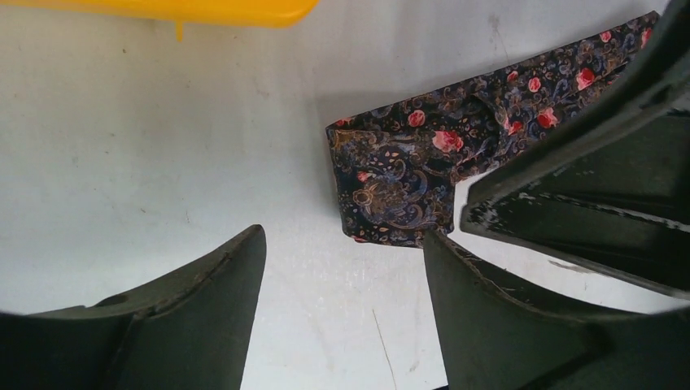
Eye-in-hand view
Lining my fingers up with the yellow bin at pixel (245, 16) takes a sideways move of 3 centimeters left.
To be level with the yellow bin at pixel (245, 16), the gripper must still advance 4 centimeters.
